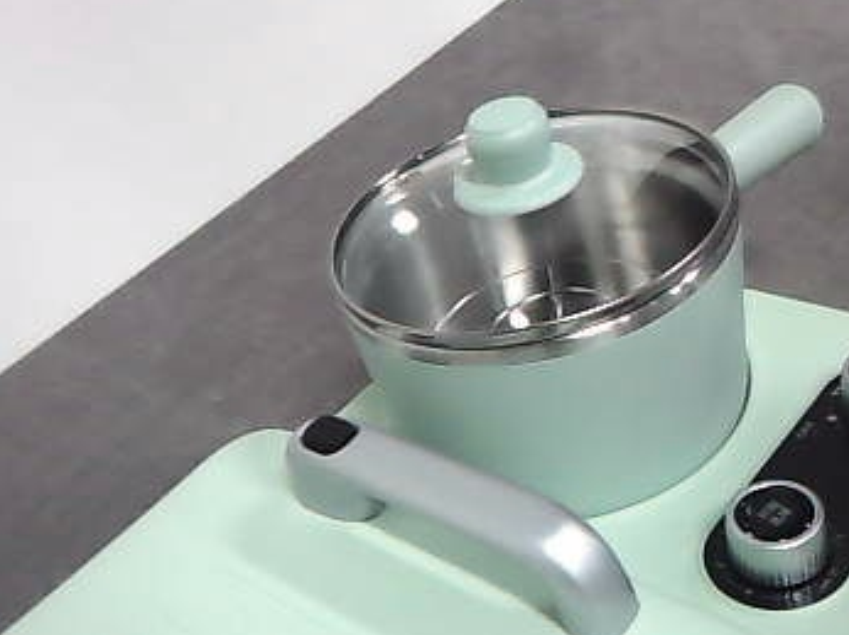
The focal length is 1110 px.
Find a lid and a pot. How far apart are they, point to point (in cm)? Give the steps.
Lid: pixel (450, 266), depth ≈ 49.0 cm
Pot: pixel (602, 263), depth ≈ 49.0 cm
Gap in the image plane ≈ 6.7 cm
Depth gap = 49.0 − 49.0 = 0.0 cm
Total distance = √(gap in the image plane² + depth gap²) = √(6.7² + 0.0²) = 6.7 cm
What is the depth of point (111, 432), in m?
0.64
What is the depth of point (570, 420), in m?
0.40
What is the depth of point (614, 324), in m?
0.38
